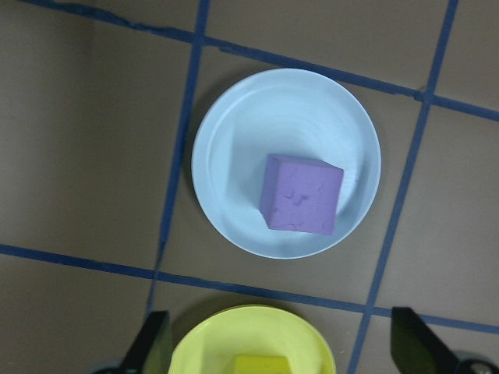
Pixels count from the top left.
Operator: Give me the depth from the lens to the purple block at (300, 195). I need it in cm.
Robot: 31.1 cm.
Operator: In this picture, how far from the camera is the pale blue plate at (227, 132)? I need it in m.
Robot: 0.354 m.
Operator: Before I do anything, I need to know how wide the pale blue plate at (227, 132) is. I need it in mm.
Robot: 192 mm.
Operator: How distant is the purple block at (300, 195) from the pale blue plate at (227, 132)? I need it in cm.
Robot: 10.0 cm.
